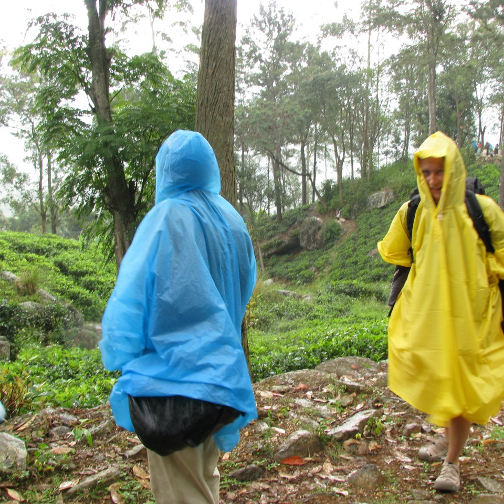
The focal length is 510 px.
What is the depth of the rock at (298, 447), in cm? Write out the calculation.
Edge pixels: (274, 453), (322, 445)
Real size: about 29.8 cm
Size in the image = sqrt((322 - 274)^2 + (453 - 445)^2) = 49 px
Depth = focal length * real size / size in the image = 510 * 29.8 / 49 = 310.2 cm
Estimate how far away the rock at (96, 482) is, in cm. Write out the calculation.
Edge pixels: (66, 493), (120, 471)
Real size: about 32.2 cm
Size in the image = sqrt((120 - 66)^2 + (493 - 471)^2) = 58 px
Depth = focal length * real size / size in the image = 510 * 32.2 / 58 = 283.1 cm
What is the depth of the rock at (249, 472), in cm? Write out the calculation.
Edge pixels: (228, 477), (265, 468)
Real size: about 21.4 cm
Size in the image = sqrt((265 - 228)^2 + (477 - 468)^2) = 38 px
Depth = focal length * real size / size in the image = 510 * 21.4 / 38 = 287.2 cm
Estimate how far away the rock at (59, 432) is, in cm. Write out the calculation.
Edge pixels: (49, 435), (69, 427)
Real size: about 14.8 cm
Size in the image = sqrt((69 - 49)^2 + (435 - 427)^2) = 22 px
Depth = focal length * real size / size in the image = 510 * 14.8 / 22 = 343.1 cm
